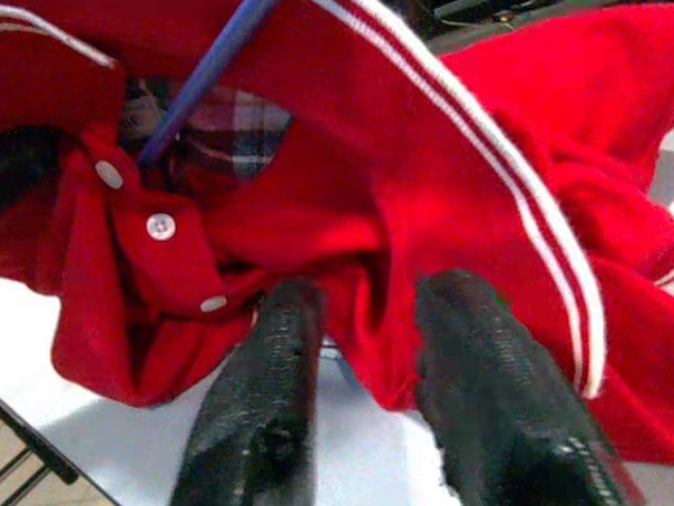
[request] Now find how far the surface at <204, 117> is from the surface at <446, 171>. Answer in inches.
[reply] 3.4 inches
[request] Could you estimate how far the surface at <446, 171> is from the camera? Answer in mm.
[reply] 135 millimeters
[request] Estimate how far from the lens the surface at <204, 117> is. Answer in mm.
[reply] 158 millimeters
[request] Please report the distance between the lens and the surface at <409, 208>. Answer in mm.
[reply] 147 millimeters
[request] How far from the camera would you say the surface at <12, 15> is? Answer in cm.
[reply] 11.6 centimeters
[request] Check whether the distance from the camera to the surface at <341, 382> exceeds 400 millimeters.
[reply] No
